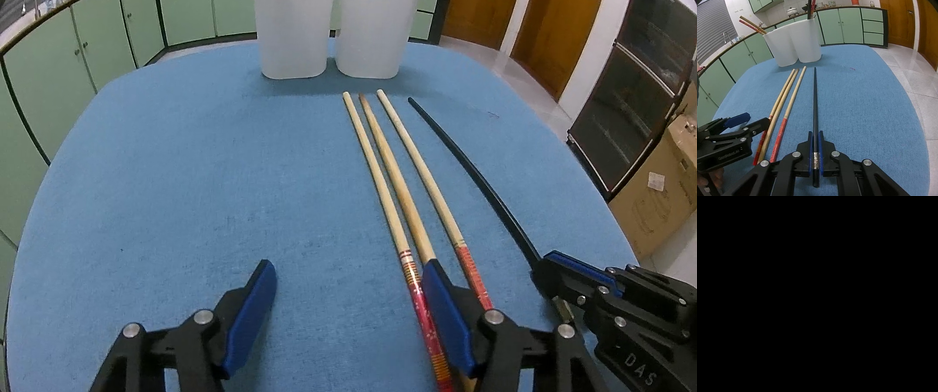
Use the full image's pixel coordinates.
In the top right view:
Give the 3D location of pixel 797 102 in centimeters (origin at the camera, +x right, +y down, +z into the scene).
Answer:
(-3.6, 0.8, 17.8)

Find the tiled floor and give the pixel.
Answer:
(916,73)

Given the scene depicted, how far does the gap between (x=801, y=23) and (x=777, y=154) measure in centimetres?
26.6

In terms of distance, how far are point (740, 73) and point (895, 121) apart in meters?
1.698

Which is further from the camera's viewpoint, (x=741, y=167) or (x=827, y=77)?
(x=827, y=77)

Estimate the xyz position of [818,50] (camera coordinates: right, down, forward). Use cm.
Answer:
(0.4, -13.2, 26.7)

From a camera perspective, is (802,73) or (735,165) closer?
(735,165)

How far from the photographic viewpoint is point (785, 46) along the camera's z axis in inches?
10.01

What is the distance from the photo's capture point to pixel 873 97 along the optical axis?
149 mm

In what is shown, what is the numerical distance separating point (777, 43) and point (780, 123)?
0.219 m

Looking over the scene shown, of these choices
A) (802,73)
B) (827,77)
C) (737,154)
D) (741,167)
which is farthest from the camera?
(802,73)

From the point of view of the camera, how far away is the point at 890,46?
1554 millimetres

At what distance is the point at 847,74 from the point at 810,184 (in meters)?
0.200

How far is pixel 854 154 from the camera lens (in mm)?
99

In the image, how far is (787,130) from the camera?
14.2cm

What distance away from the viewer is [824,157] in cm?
7.3

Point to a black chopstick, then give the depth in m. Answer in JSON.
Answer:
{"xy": [815, 100], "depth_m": 0.168}

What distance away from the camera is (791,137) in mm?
132

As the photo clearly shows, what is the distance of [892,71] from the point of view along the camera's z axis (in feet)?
3.200
